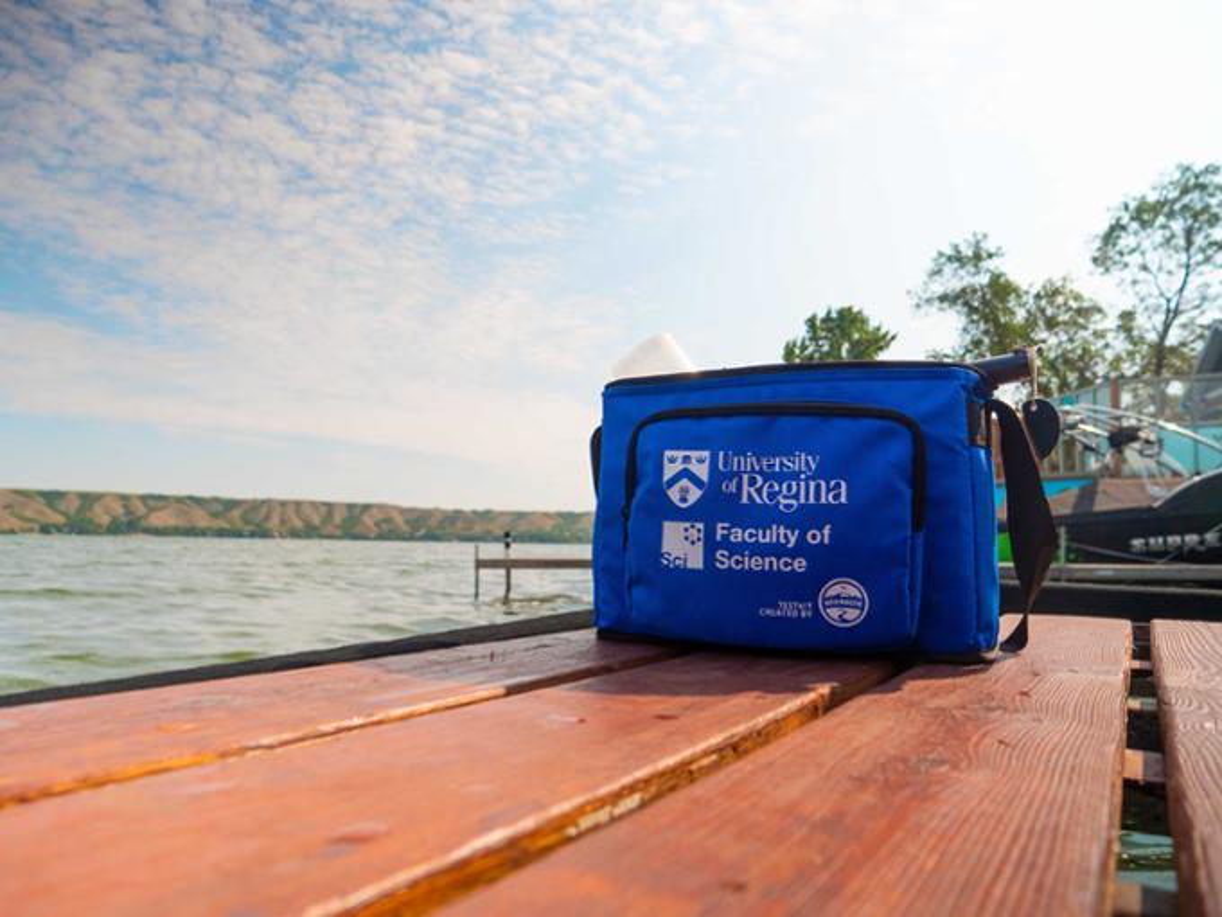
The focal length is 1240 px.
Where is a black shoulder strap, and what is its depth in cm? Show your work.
Location: (1025, 515)
Opposite edges: (1009, 405), (1025, 644)
Apparent size = sqrt((1025 - 1009)^2 + (644 - 405)^2) = 240 px
Actual size ≈ 17.5 cm
Depth = focal length * actual size / apparent size = 1240 * 17.5 / 240 = 90.4 cm
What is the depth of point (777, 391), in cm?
86.4
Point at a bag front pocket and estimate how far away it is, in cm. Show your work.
Location: (775, 524)
Opposite edges: (624, 520), (919, 531)
Apparent size = sqrt((919 - 624)^2 + (531 - 520)^2) = 295 px
Actual size ≈ 19.9 cm
Depth = focal length * actual size / apparent size = 1240 * 19.9 / 295 = 83.6 cm
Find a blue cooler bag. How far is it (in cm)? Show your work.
Location: (814, 509)
Opposite edges: (599, 502), (1048, 513)
Apparent size = sqrt((1048 - 599)^2 + (513 - 502)^2) = 449 px
Actual size ≈ 30.5 cm
Depth = focal length * actual size / apparent size = 1240 * 30.5 / 449 = 84.2 cm
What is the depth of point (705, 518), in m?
0.86
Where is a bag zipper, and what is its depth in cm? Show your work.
Location: (804, 367)
Opposite edges: (606, 385), (987, 374)
Apparent size = sqrt((987 - 606)^2 + (385 - 374)^2) = 381 px
Actual size ≈ 26.3 cm
Depth = focal length * actual size / apparent size = 1240 * 26.3 / 381 = 85.6 cm
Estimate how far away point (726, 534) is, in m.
0.85
